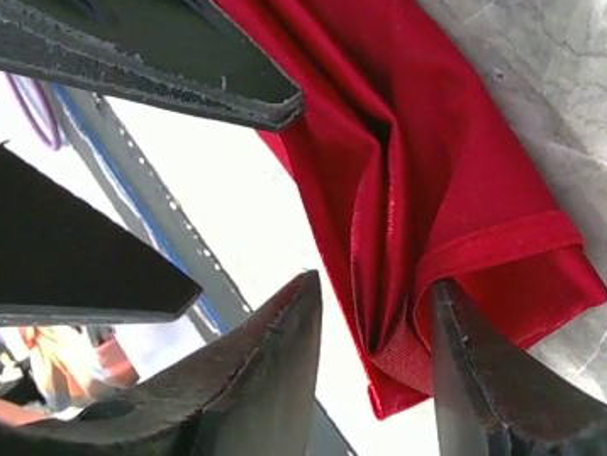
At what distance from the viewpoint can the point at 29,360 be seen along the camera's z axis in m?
1.151

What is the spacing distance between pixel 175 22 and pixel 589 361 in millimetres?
128

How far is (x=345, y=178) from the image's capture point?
0.566 feet

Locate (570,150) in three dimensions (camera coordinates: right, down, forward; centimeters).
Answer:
(5.8, -1.7, 14.0)

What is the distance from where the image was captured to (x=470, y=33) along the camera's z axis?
0.149m

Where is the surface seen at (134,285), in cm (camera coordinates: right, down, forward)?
(-4.2, 1.4, 17.5)

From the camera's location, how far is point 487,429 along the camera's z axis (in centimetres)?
6.8

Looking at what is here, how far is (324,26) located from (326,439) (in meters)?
0.261

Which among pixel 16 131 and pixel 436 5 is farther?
pixel 16 131

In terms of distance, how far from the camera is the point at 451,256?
0.458 ft

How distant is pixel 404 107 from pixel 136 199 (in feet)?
1.139

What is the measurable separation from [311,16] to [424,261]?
7.5 centimetres

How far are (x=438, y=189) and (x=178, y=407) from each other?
0.091 metres

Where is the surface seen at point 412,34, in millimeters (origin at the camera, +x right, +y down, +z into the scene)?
(26, -45, 153)

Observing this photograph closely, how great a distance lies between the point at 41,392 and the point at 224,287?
2.913 feet

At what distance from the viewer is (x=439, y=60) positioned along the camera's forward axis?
150 mm

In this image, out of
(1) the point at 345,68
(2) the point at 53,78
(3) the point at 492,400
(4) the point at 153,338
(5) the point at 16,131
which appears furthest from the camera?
(5) the point at 16,131

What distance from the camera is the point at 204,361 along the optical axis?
9.8 centimetres

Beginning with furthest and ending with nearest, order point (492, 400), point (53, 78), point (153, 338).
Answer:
point (153, 338) → point (53, 78) → point (492, 400)

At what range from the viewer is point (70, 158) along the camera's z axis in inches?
24.05

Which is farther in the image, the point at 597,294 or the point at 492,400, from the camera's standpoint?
the point at 597,294

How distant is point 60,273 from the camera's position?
0.170m

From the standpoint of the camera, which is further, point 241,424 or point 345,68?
point 345,68
